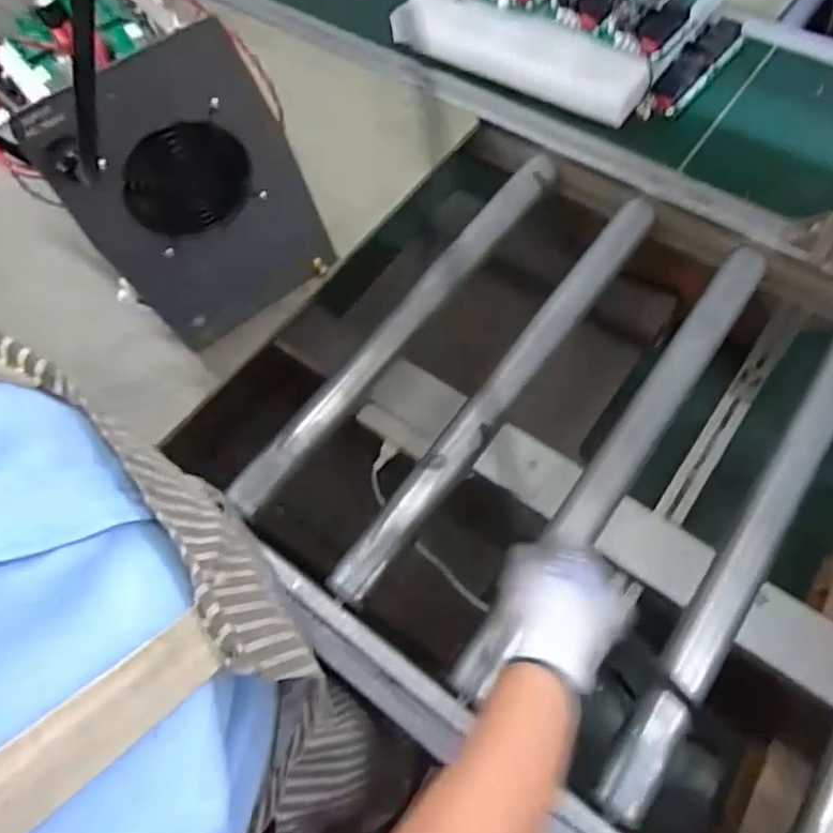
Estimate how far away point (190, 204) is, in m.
0.565
